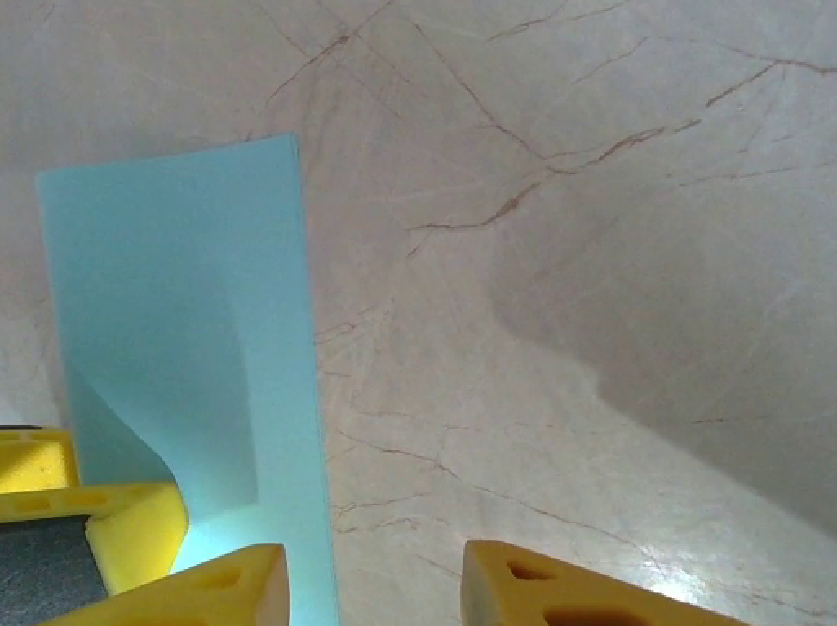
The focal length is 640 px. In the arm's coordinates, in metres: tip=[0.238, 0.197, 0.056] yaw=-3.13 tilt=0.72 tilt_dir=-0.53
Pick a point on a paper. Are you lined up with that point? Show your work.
Paper: at (180, 273)
Where the gripper would land if lowered straight down: (510, 487)
Offset right in the picture: about -0.099 m
Offset up in the picture: about 0.044 m
Picture right, in the arm's axes = (cos(yaw), sin(yaw)) = (cos(-3.13), sin(-3.13)) = (-1.000, -0.012)
Picture up, in the arm's axes = (-sin(yaw), cos(yaw)) = (0.012, -1.000)
Move = offset right * picture right + offset up * picture up = -0.099 * (-1.000, -0.012) + 0.044 * (0.012, -1.000) = (0.100, -0.043) m
Goal = tip + move = (0.238, 0.197) + (0.100, -0.043) = (0.338, 0.154) m
Length of the move = sqrt(0.100^2 + (-0.043)^2) = 0.109 m
Lined up (within 0.02 m)? 0.109 >= 0.02, so no
